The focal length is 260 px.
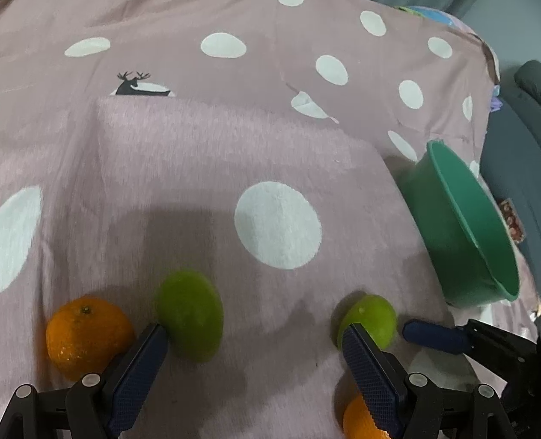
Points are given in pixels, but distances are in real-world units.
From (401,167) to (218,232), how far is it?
296 mm

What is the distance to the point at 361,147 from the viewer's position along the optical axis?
0.873 ft

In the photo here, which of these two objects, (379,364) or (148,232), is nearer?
(379,364)

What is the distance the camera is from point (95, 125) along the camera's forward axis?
15.2 cm

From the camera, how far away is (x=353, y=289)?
189mm

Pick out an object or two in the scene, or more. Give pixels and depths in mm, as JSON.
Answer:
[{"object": "orange", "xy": [89, 338], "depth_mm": 81}, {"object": "spotted cloth", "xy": [181, 164], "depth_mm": 185}, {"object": "green fruit", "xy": [190, 316], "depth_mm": 109}]

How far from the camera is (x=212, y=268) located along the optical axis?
0.159 meters

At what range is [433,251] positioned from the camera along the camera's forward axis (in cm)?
21.1

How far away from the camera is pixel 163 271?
144 mm

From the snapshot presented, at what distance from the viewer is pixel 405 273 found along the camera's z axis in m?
0.202

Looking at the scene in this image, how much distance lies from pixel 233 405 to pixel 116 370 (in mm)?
78

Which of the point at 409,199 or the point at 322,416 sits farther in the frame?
the point at 409,199

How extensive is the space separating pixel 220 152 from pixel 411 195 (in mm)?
189

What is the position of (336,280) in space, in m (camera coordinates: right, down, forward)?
(0.050, 0.045, 0.188)

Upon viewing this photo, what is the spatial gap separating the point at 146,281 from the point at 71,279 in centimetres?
4.5

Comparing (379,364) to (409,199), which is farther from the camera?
(409,199)

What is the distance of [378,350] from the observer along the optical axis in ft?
0.281

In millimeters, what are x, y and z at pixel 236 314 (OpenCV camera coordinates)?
(-20, 57, 149)
